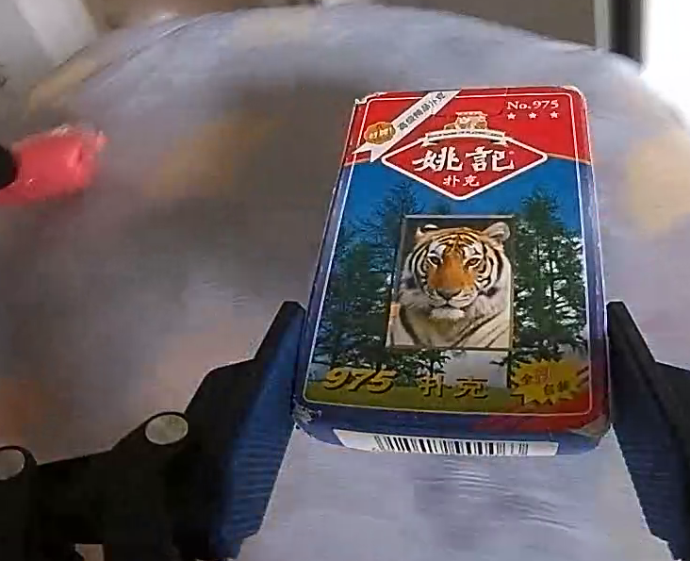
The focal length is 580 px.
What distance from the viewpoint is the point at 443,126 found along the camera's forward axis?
12.7cm

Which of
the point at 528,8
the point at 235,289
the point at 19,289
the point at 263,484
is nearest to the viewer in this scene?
the point at 263,484

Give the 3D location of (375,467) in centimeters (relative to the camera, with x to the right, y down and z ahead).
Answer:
(0.6, 4.6, 13.8)

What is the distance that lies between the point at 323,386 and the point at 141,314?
104mm

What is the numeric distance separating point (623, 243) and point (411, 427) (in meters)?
0.087

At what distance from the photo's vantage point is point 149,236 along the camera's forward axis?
20.5 centimetres

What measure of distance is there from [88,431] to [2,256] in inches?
4.19

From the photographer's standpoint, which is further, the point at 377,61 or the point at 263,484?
the point at 377,61

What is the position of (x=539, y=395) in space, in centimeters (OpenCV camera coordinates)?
(3.2, 2.0, 9.4)

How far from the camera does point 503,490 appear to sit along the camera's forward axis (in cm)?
12.4

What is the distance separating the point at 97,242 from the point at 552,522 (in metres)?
0.182

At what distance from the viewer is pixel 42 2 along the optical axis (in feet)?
5.778

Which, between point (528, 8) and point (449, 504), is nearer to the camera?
point (449, 504)

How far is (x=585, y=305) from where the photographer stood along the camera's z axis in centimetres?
10.1

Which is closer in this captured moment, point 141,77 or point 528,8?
point 141,77

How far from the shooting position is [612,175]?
6.25 inches

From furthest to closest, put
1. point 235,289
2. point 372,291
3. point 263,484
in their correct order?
point 235,289 → point 372,291 → point 263,484

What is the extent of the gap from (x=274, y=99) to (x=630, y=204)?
14.2 centimetres

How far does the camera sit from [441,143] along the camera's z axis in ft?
0.410

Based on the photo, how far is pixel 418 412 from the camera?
0.097 m

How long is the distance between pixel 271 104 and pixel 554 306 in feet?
0.519

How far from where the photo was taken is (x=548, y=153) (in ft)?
0.391

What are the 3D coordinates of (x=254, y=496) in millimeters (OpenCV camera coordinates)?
(-15, 33, 85)
